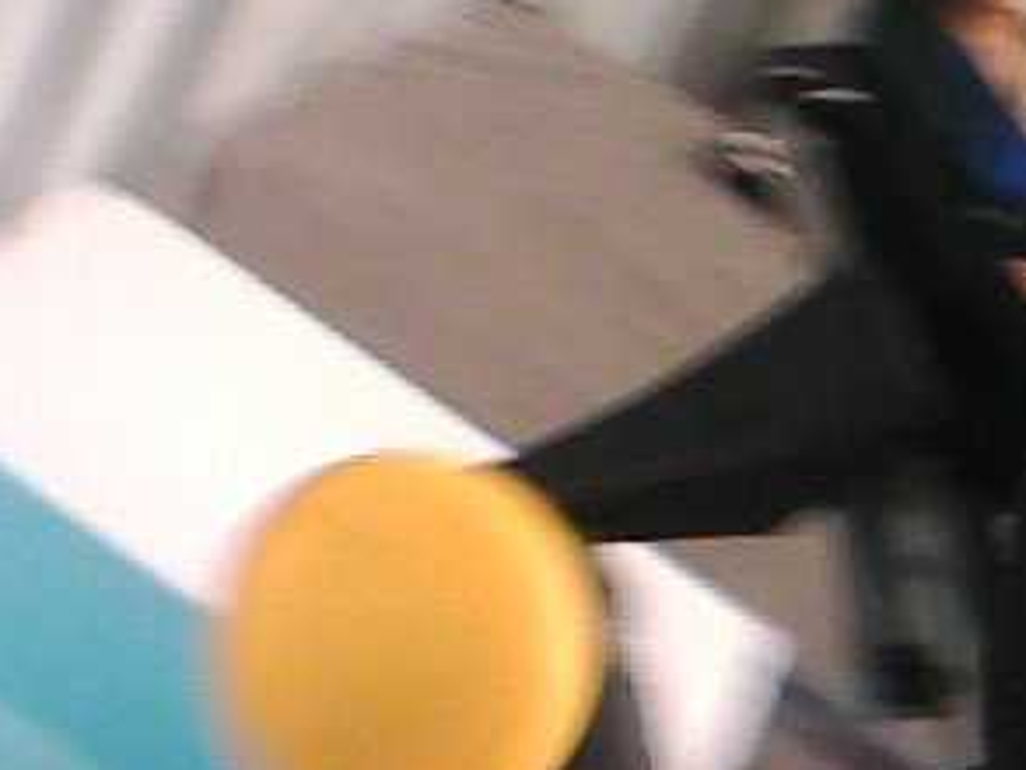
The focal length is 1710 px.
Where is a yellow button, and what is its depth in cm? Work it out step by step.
Position in the image: (407, 638)
Edges: (229, 593), (591, 714)
Size in pixels = √((591 − 229)² + (714 − 593)²) = 382 px
True size ≈ 3.5 cm
Distance from the camera = focal length × true size / size in pixels = 1710 × 3.5 / 382 = 15.7 cm
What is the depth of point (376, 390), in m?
1.035
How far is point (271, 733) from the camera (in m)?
0.156
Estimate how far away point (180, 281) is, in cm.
103.8
